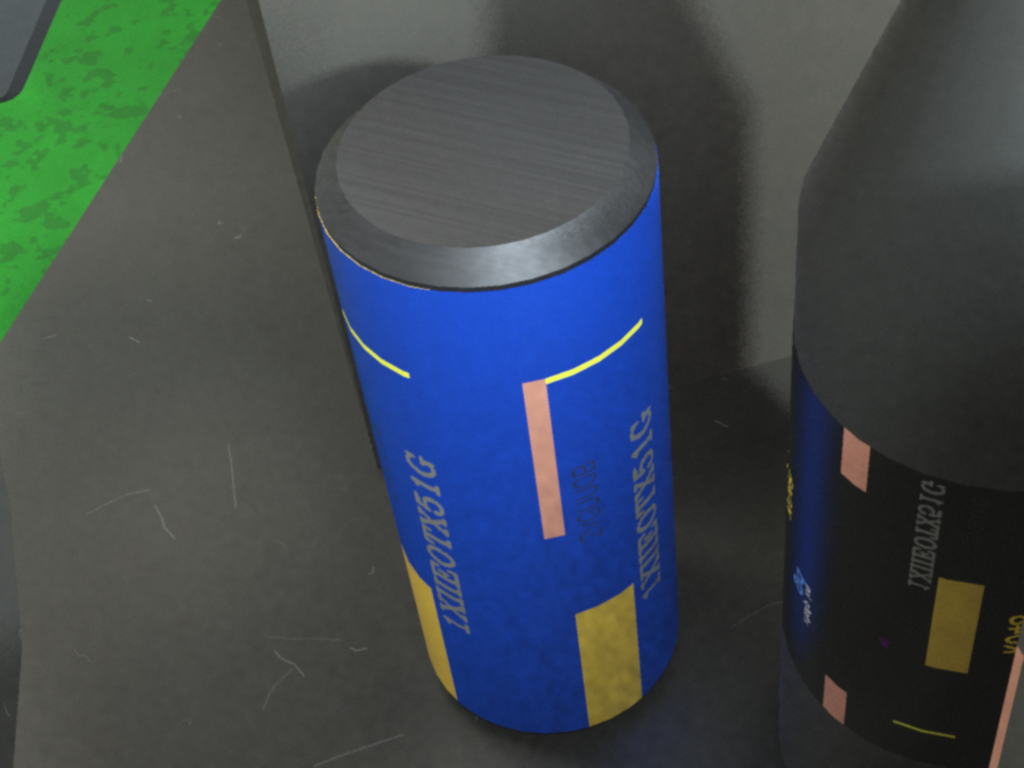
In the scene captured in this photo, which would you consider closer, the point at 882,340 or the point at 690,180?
the point at 882,340

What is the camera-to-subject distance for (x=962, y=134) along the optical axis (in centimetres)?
19.4

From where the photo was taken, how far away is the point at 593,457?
0.270 meters

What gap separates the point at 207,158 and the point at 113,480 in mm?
117

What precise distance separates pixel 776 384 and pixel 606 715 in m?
0.101

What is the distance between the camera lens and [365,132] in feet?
0.839

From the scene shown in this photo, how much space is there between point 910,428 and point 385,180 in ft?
0.280

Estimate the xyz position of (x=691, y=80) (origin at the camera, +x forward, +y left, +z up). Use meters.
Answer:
(0.327, -0.036, 0.060)

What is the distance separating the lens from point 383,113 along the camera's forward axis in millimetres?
258

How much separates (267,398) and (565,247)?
0.595ft

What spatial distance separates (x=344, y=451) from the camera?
39.0 centimetres

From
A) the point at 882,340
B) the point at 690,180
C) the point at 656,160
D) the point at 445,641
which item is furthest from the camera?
the point at 690,180

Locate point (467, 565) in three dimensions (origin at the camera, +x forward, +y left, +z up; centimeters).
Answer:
(29.0, 0.8, -3.2)

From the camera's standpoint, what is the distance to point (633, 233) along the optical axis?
0.244m

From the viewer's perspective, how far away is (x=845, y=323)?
21.8cm

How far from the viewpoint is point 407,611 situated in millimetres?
357

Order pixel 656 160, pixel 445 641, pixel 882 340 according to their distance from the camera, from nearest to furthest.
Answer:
pixel 882 340, pixel 656 160, pixel 445 641

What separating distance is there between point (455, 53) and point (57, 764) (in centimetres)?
16.7

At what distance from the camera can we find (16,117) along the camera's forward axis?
0.491 m

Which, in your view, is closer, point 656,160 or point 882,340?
point 882,340

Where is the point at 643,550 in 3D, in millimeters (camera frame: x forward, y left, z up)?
(299, -24, -30)

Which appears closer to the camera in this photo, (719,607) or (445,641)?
(445,641)

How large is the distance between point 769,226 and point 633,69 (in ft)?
0.193
